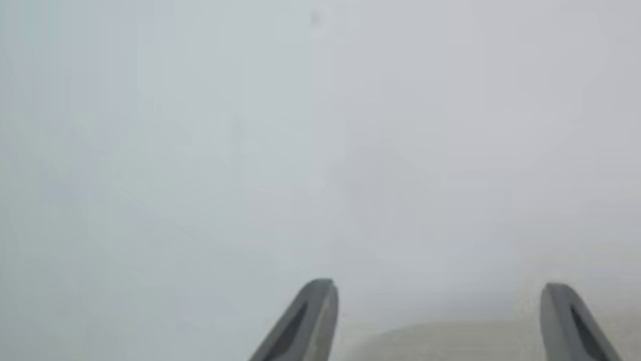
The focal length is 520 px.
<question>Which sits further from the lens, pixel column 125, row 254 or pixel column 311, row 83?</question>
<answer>Pixel column 125, row 254.</answer>
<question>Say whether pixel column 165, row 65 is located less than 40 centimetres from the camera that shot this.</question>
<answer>No.</answer>
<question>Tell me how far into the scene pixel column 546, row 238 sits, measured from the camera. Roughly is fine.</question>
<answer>About 53 centimetres.</answer>
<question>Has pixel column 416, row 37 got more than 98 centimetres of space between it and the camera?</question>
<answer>No.</answer>
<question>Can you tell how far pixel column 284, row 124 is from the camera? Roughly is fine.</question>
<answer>About 56 centimetres.</answer>
